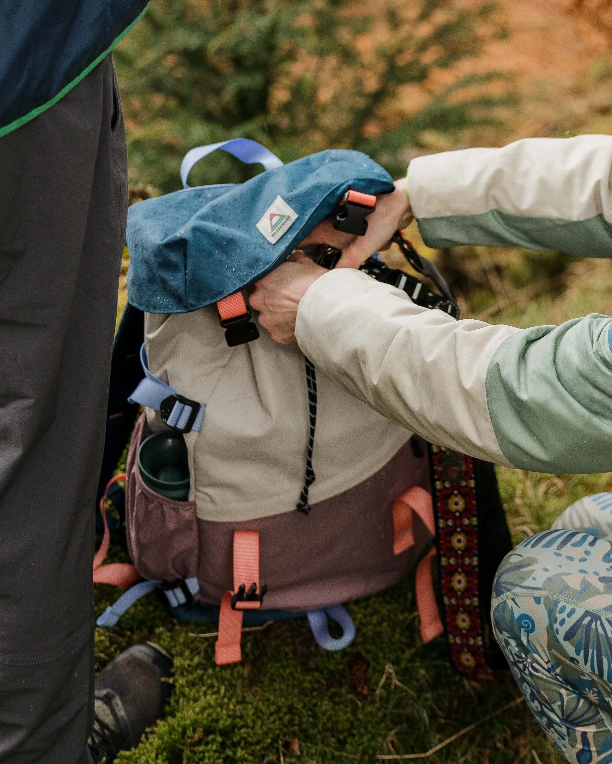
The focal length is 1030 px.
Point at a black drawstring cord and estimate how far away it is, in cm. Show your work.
Location: (311, 436)
Edge pixels: (305, 514), (311, 361)
Span in the image = √((311 - 305)² + (514 - 361)²) = 153 px
Real span ≈ 15.6 cm
Depth = focal length × real span / span in the image = 1030 × 15.6 / 153 = 105.0 cm
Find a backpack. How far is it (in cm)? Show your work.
Location: (281, 429)
Edge pixels: (182, 166), (468, 674)
Span in the image = √((468 - 182)² + (674 - 166)²) = 583 px
Real span ≈ 60.8 cm
Depth = focal length × real span / span in the image = 1030 × 60.8 / 583 = 107.4 cm
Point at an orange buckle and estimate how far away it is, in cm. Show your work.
Location: (236, 320)
Edge pixels: (228, 296), (244, 343)
Span in the image = √((244 - 228)² + (343 - 296)²) = 50 px
Real span ≈ 4.9 cm
Depth = focal length × real span / span in the image = 1030 × 4.9 / 50 = 100.9 cm
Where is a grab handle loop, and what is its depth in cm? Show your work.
Location: (236, 150)
Edge pixels: (183, 159), (275, 154)
Span in the image = √((275 - 183)² + (159 - 154)²) = 92 px
Real span ≈ 10.3 cm
Depth = focal length × real span / span in the image = 1030 × 10.3 / 92 = 115.3 cm
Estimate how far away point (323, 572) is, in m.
1.14
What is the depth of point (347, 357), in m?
0.93
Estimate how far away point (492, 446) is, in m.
0.88
